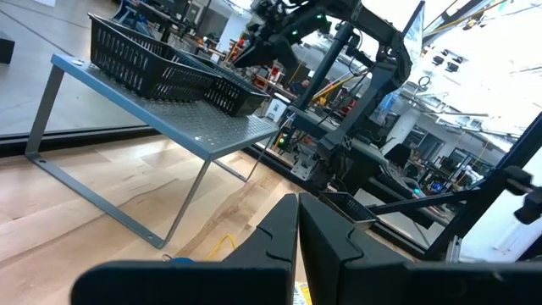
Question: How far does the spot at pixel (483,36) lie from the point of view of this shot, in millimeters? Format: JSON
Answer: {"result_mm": 3134}

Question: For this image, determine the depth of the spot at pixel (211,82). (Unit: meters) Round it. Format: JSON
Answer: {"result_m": 0.41}

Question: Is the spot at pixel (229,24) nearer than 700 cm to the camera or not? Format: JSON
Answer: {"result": true}

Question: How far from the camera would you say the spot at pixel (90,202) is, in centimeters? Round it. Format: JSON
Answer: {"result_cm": 33}

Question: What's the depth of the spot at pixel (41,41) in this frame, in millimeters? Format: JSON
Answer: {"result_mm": 3029}

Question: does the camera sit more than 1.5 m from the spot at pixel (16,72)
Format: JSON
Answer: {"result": true}

